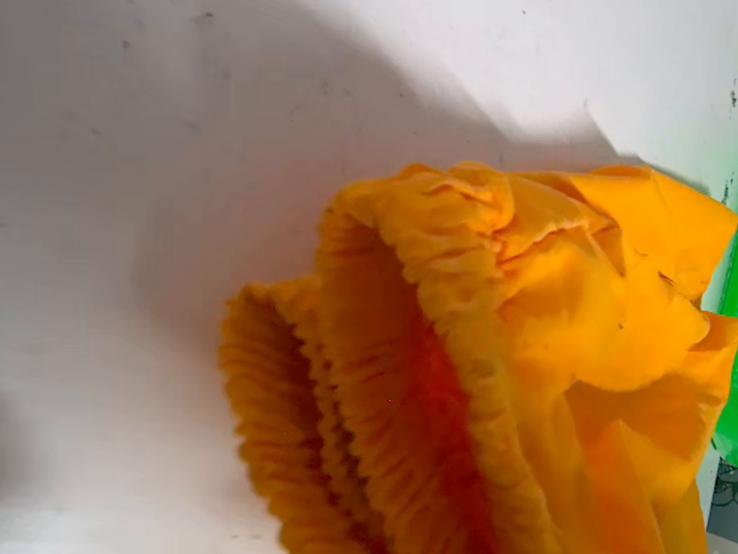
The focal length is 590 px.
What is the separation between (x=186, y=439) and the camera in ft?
0.449

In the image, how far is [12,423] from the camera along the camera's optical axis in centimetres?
10.9

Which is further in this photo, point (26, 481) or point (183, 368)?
point (183, 368)

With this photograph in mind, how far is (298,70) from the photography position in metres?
0.144

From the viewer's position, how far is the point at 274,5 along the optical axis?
0.448 feet

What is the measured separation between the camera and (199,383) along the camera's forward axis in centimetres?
13.7

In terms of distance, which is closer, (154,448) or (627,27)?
(154,448)

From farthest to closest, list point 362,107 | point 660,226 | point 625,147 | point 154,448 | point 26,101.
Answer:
1. point 625,147
2. point 660,226
3. point 362,107
4. point 154,448
5. point 26,101

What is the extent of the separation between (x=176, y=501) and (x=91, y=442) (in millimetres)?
27

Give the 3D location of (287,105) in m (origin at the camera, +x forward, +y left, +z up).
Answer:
(0.144, 0.019, 0.039)

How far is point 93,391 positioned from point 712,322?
0.294 m

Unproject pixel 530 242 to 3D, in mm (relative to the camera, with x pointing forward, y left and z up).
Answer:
(152, -42, 8)

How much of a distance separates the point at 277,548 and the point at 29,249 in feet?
0.324

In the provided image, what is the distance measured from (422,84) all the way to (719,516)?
2.699 ft

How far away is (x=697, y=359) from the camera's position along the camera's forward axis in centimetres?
27.5

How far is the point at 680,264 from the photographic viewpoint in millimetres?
316

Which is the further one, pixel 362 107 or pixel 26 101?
pixel 362 107

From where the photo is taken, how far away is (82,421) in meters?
0.119

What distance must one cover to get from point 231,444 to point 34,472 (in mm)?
44

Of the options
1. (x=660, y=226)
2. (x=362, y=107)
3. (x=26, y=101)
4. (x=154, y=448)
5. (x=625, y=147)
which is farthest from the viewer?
(x=625, y=147)

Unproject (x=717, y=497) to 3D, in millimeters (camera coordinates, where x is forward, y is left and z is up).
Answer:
(782, -467, -274)

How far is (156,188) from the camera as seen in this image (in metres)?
0.122
